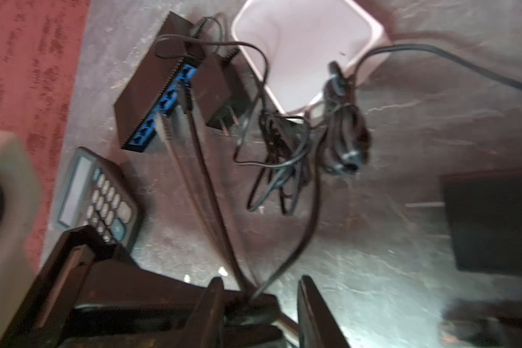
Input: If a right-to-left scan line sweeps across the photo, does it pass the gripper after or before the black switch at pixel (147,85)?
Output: Before.
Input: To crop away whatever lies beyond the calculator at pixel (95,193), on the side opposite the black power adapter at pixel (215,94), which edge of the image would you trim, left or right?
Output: Left.
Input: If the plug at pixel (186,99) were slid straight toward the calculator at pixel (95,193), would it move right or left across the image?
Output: Left.
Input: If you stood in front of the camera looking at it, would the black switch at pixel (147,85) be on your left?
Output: No.
